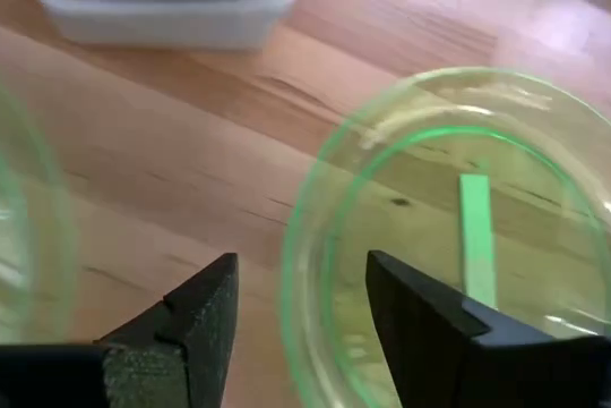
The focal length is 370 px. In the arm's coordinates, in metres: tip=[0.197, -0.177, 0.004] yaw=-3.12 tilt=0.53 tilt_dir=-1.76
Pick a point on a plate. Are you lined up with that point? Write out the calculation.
Plate: pixel (415, 227)
Spot straight below the gripper: (292, 266)
Gap right in the picture ≈ 0.047 m
Gap up in the picture ≈ 0.014 m
Picture right, in the arm's axes = (cos(yaw), sin(yaw)) = (cos(-3.12), sin(-3.12)) = (-1.000, -0.022)
Picture up, in the arm's axes = (-sin(yaw), cos(yaw)) = (0.022, -1.000)
Move = gap right × picture right + gap up × picture up = 0.047 × (-1.000, -0.022) + 0.014 × (0.022, -1.000) = (-0.047, -0.015) m
New position = tip + move = (0.197, -0.177) + (-0.047, -0.015) = (0.150, -0.192) m
Distance to move = √((-0.047)² + (-0.015)²) = 0.049 m
Lined up (within 0.02 m)? 0.049 ≥ 0.02, so no
